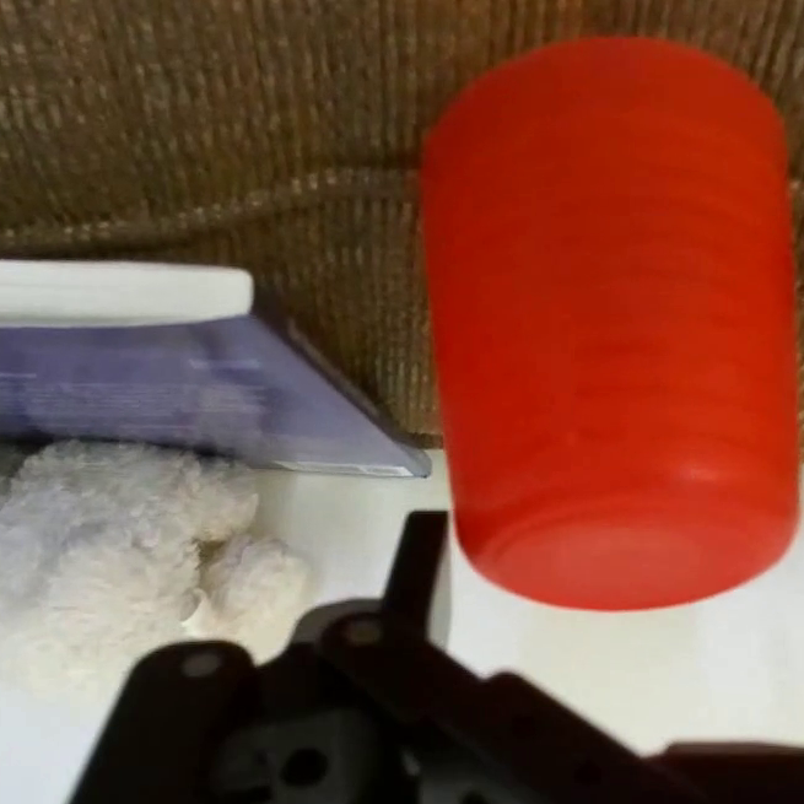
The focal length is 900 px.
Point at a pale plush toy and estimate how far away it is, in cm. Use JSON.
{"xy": [39, 562], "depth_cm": 25.6}
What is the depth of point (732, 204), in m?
0.149
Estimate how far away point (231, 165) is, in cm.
18.4
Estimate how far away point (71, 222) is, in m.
0.190
